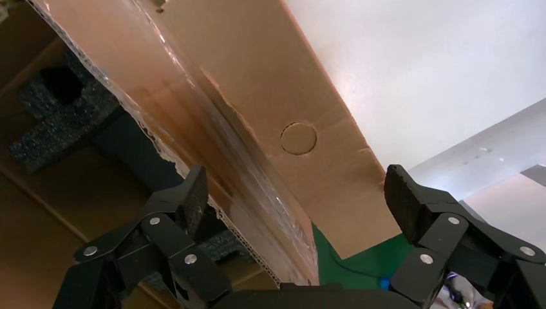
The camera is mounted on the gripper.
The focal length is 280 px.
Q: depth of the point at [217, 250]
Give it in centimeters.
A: Roughly 39.4 cm.
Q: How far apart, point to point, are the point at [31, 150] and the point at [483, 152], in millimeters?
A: Approximately 1097 mm.
